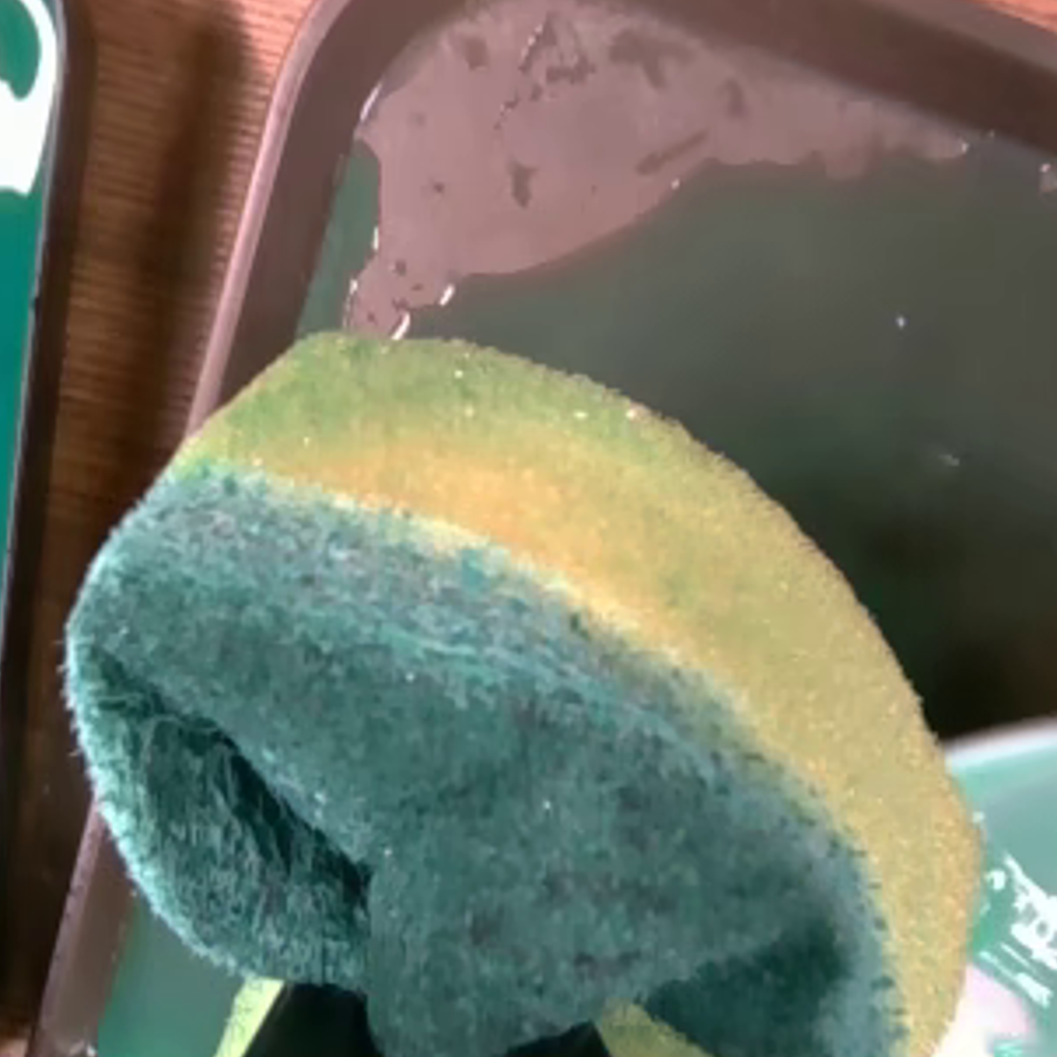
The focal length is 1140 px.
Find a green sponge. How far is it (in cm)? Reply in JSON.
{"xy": [523, 785], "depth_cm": 6.8}
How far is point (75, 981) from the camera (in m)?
0.252
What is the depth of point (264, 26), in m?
0.190
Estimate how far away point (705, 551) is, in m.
0.074
